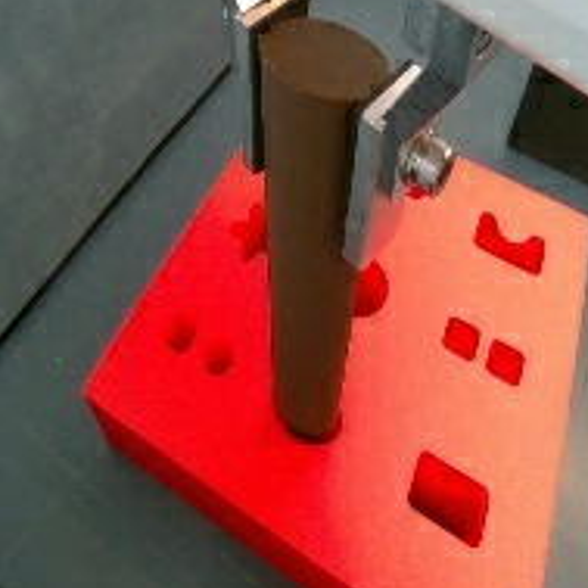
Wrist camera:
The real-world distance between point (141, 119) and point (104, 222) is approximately 0.072 m.
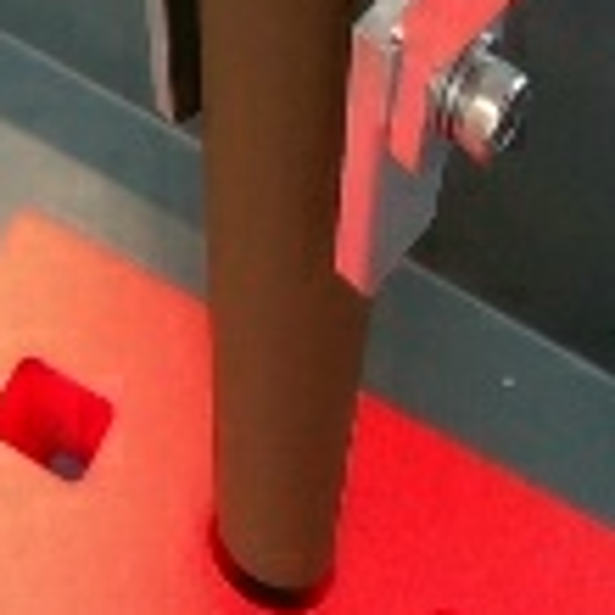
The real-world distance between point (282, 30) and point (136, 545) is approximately 0.150 m.
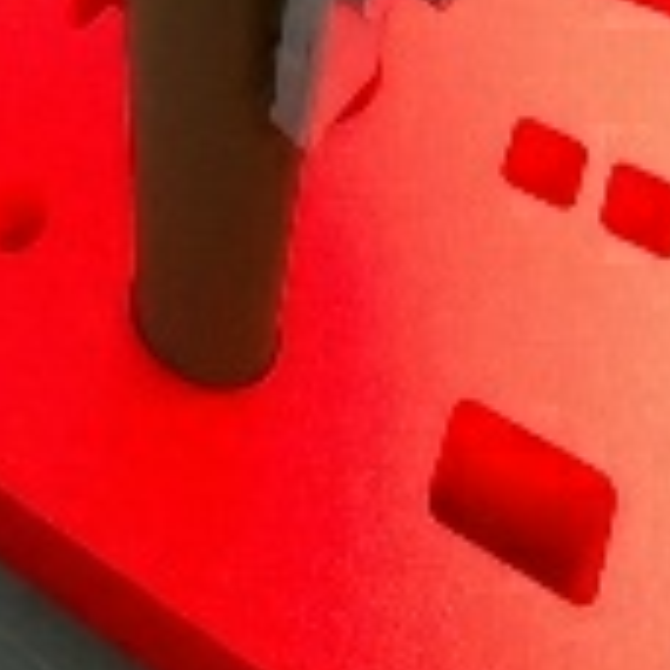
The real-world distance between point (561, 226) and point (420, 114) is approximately 0.041 m.
